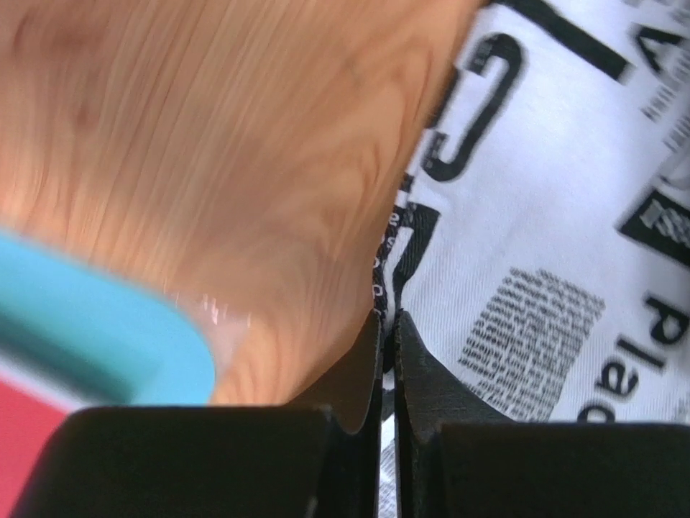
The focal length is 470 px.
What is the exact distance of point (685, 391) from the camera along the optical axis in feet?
0.509

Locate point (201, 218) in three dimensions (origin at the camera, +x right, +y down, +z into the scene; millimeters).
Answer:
(-44, -13, 152)

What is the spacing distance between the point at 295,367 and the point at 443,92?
111 millimetres

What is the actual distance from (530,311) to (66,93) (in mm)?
153

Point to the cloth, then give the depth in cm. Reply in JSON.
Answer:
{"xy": [575, 247], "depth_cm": 14.1}

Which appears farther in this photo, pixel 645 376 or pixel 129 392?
pixel 129 392

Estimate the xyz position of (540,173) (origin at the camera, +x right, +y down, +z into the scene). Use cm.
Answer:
(5.8, -2.5, 13.3)

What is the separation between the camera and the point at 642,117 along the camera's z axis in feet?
0.402

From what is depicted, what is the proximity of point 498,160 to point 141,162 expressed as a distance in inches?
4.14

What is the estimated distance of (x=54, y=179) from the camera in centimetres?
15.0

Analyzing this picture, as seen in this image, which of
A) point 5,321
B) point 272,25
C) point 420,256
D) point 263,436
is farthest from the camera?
point 5,321

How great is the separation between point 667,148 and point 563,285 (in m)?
0.050

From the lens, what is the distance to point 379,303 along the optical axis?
0.156 m

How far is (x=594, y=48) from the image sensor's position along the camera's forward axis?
0.116m

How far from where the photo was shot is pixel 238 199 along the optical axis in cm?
14.7

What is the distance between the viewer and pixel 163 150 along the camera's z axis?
0.465ft

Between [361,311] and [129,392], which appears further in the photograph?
[129,392]

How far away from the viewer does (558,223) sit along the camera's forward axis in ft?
0.453
